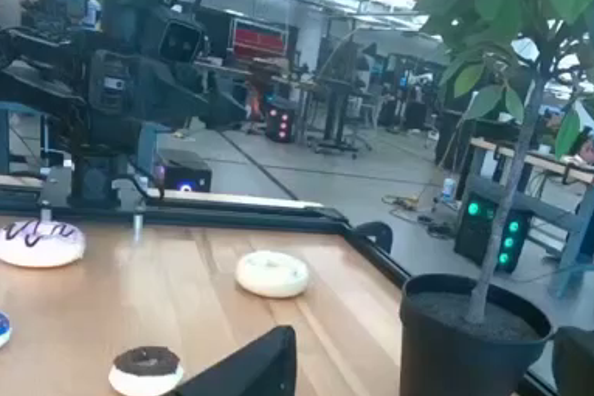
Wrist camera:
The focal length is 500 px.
Operator: Trimming the picture from its left side, which would disappear sooner: the white donut at <270, 272> or the mini donut at <146, 371>?
Robot: The mini donut.
Operator: Which way, right or left in the image, would the mini donut at <146, 371> be shoved if the white donut at <270, 272> were pushed straight into it?
Robot: Left.
Operator: Does a band rising from the image's bottom edge touch the mini donut at <146, 371> before it touches the white donut at <270, 272>?
Robot: Yes.
Operator: Would the mini donut at <146, 371> need a longer hook than the white donut at <270, 272> to pull it in to the camera?
Robot: No.
